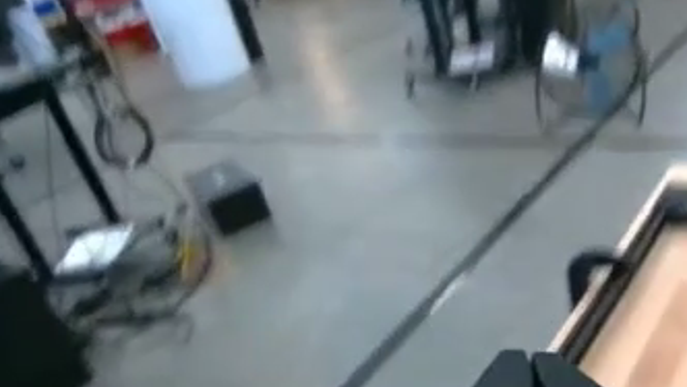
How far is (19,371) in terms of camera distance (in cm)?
225.1

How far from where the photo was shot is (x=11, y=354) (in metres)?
2.23

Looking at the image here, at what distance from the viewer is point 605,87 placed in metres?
3.35

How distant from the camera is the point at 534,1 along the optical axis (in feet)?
12.31

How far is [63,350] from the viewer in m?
2.35

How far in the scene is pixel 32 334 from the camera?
2.28 metres
